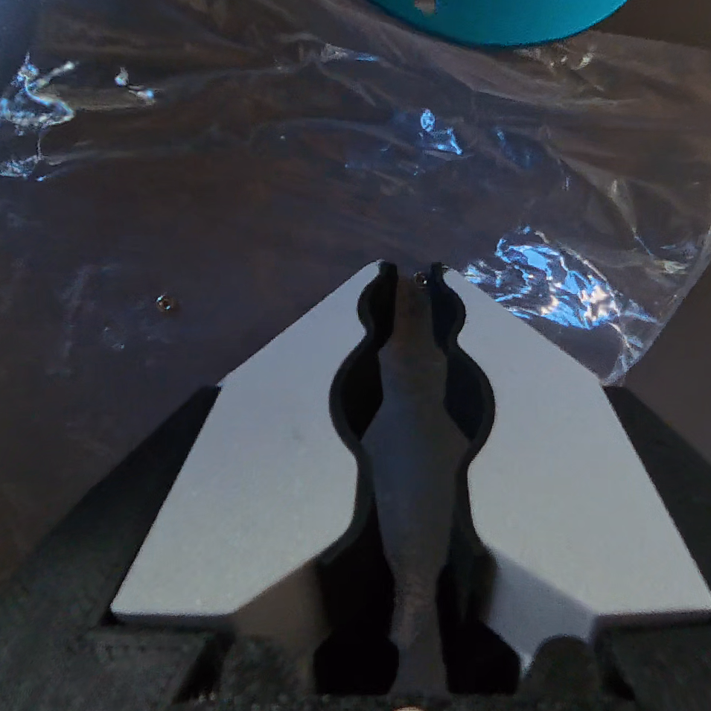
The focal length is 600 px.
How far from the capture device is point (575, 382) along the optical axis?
0.093m

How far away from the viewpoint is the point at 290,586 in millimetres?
69

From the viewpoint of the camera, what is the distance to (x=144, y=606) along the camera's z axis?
0.224 feet

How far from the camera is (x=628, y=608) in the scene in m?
0.062

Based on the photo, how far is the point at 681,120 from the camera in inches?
5.89

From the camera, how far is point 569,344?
150mm

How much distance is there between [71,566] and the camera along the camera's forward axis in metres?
0.073

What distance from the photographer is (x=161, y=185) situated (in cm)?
15.6

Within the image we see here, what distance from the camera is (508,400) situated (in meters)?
0.091
